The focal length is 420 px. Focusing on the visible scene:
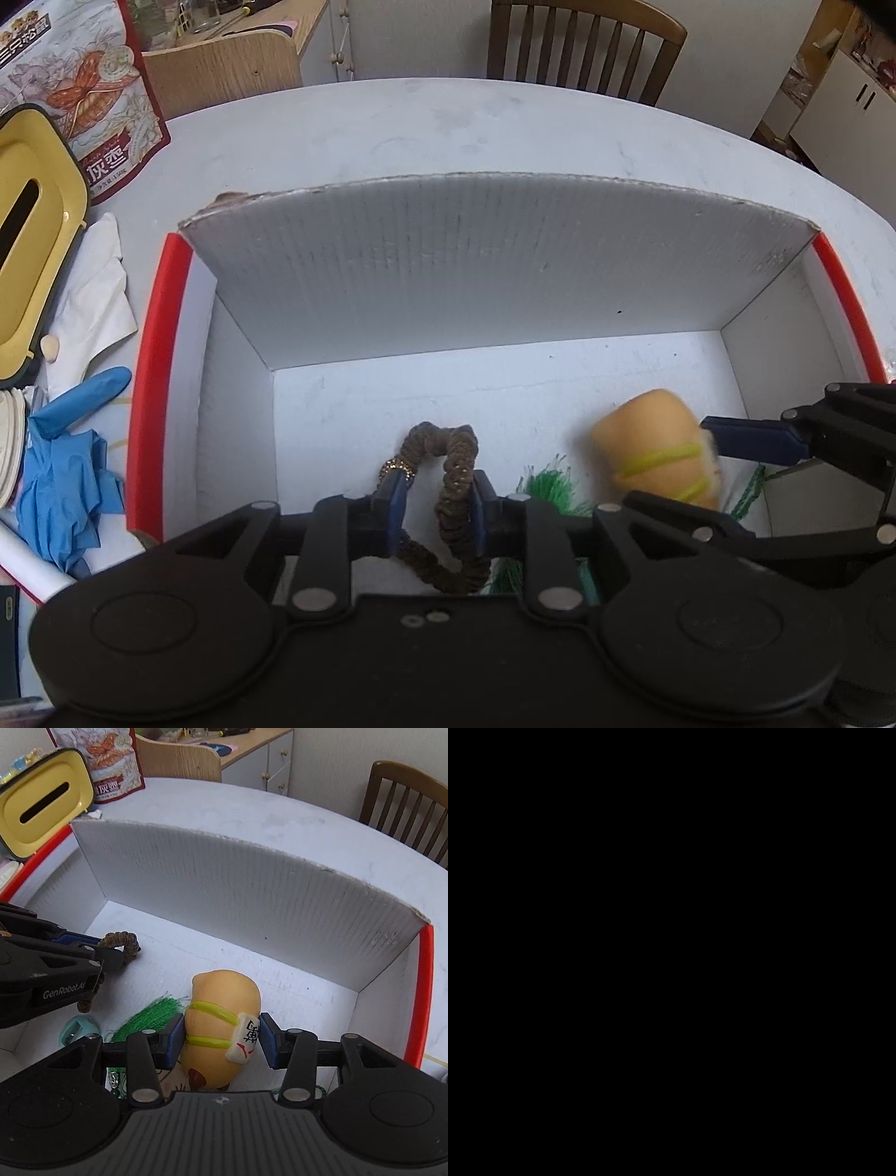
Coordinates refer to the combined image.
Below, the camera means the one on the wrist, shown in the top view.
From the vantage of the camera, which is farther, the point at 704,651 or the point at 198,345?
the point at 198,345

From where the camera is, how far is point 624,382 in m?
0.209

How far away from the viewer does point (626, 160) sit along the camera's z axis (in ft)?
0.949

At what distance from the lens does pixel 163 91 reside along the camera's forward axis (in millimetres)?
283

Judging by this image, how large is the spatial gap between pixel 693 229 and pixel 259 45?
409 millimetres

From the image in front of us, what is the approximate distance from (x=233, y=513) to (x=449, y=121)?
31.9cm

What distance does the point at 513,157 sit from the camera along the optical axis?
0.901 ft

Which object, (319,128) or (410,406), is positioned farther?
(319,128)

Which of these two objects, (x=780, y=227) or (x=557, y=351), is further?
(x=557, y=351)

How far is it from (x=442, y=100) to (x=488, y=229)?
247 millimetres

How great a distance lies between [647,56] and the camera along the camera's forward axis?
66.4 centimetres

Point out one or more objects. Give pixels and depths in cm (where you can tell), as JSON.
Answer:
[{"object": "blue glove", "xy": [63, 481]}, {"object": "brown braided hair tie", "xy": [449, 481]}, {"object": "white red-edged box", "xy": [476, 269], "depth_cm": 15.9}, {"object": "yellow tissue holder", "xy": [29, 252]}, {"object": "toy", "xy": [655, 454], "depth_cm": 15.2}, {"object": "snack bag", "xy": [95, 95]}]

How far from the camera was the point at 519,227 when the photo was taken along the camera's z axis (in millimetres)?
141

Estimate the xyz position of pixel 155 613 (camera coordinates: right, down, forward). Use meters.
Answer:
(-0.045, 0.037, 0.046)

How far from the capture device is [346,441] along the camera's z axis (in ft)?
0.629

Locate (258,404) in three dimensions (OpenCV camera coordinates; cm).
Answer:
(-8.3, 1.0, 17.4)

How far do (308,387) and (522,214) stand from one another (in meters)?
0.129

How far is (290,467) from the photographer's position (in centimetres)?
18.6
